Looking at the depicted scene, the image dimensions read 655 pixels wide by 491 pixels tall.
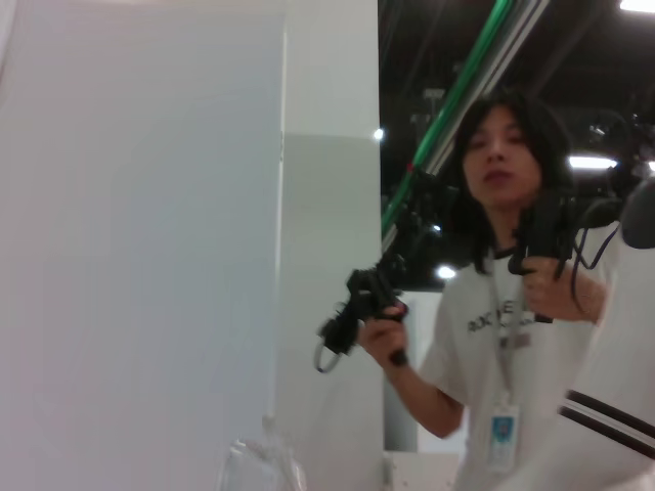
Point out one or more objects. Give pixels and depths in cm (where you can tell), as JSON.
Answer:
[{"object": "glasses", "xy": [261, 465]}, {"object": "person", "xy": [500, 337], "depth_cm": 111.6}]

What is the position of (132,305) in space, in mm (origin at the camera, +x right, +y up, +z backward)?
(-236, -73, -785)

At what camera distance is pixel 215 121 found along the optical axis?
33.94 inches

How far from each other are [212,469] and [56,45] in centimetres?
59.7

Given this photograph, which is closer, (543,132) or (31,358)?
(31,358)

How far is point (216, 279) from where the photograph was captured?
0.809 meters

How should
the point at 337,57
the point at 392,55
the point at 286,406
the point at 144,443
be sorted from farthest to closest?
the point at 392,55 > the point at 337,57 > the point at 286,406 > the point at 144,443

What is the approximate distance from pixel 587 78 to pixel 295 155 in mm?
4408

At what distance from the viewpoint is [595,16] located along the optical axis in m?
4.758

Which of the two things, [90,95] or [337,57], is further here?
[337,57]

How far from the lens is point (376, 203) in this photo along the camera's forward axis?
208.0 centimetres

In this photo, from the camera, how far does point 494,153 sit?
3.836 feet

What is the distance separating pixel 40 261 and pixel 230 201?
0.812 ft

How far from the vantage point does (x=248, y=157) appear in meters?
0.856

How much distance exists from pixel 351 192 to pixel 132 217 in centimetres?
132.5

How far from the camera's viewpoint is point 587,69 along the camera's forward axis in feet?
17.888

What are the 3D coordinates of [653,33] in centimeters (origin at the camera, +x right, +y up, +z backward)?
(265.4, 171.4, -501.2)

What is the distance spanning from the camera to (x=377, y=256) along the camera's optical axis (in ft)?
6.669
